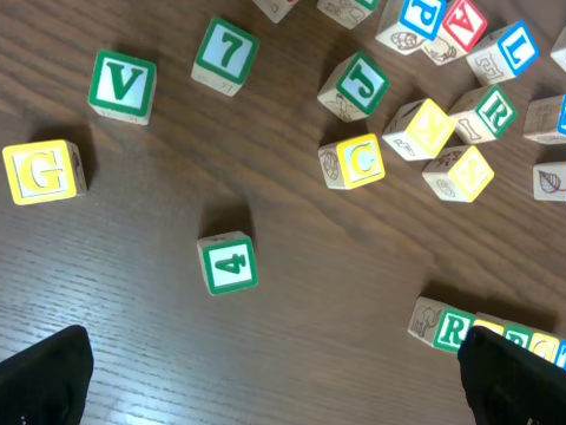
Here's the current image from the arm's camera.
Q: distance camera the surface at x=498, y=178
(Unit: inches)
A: 12.7
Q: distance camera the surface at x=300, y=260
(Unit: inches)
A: 10.8
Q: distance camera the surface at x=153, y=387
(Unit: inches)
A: 9.8
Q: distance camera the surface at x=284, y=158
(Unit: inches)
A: 10.4
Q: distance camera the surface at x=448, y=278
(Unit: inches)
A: 12.4
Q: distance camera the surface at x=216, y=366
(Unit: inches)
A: 10.3
